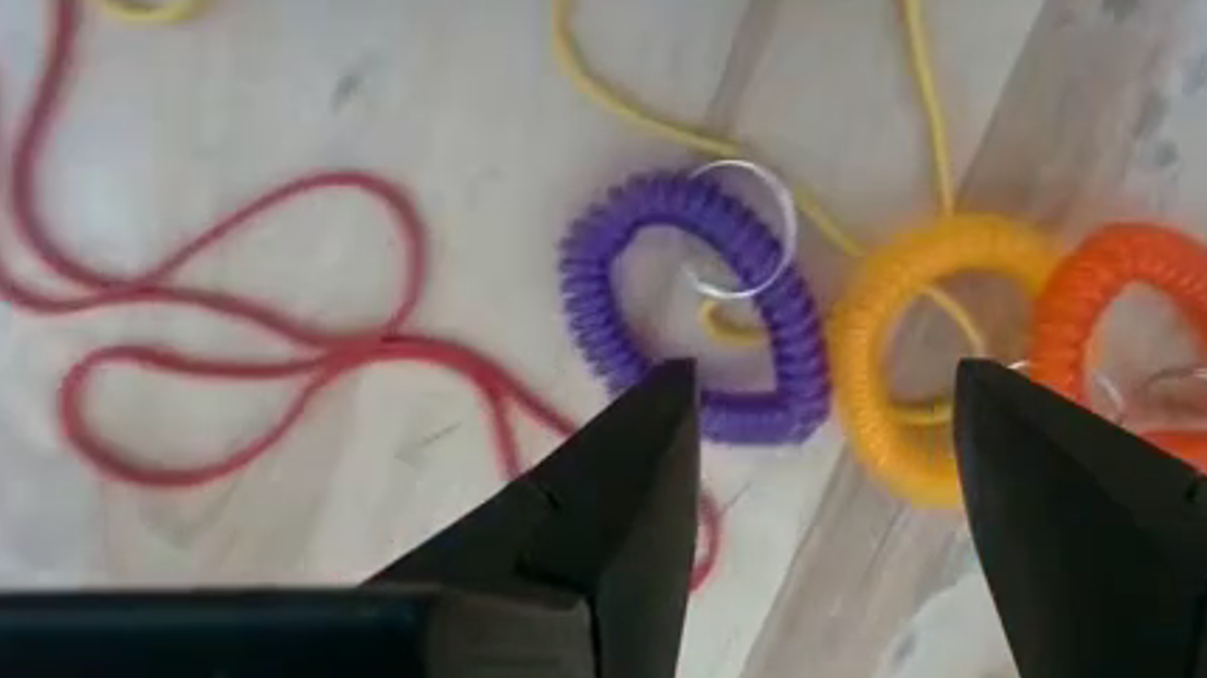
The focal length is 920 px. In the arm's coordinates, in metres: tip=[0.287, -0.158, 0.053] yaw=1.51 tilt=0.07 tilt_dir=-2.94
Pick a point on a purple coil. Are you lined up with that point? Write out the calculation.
Purple coil: pixel (693, 308)
Spot straight below the gripper: (802, 251)
Gap right in the picture ~ -0.020 m
Gap up in the picture ~ -0.013 m
Picture right, in the arm's axes = (cos(yaw), sin(yaw)) = (cos(1.51), sin(1.51)) = (0.061, 0.998)
Picture up, in the arm's axes = (-sin(yaw), cos(yaw)) = (-0.998, 0.061)
Move = gap right * picture right + gap up * picture up = -0.020 * (0.061, 0.998) + (-0.013) * (-0.998, 0.061) = (0.012, -0.021) m
New position = tip + move = (0.287, -0.158) + (0.012, -0.021) = (0.299, -0.179) m
Distance to move = sqrt(0.012**2 + (-0.021)**2) = 0.024 m
Lined up (within 0.02 m)? 0.024 >= 0.02, so no
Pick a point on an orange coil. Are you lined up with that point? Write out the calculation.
Orange coil: pixel (1152, 347)
Spot straight below the gripper: (802, 251)
Gap right in the picture ~ 0.062 m
Gap up in the picture ~ -0.017 m
Picture right, in the arm's axes = (cos(yaw), sin(yaw)) = (cos(1.51), sin(1.51)) = (0.061, 0.998)
Picture up, in the arm's axes = (-sin(yaw), cos(yaw)) = (-0.998, 0.061)
Move = gap right * picture right + gap up * picture up = 0.062 * (0.061, 0.998) + (-0.017) * (-0.998, 0.061) = (0.021, 0.061) m
New position = tip + move = (0.287, -0.158) + (0.021, 0.061) = (0.308, -0.097) m
Distance to move = sqrt(0.021**2 + 0.061**2) = 0.065 m
Lined up (within 0.02 m)? 0.065 >= 0.02, so no
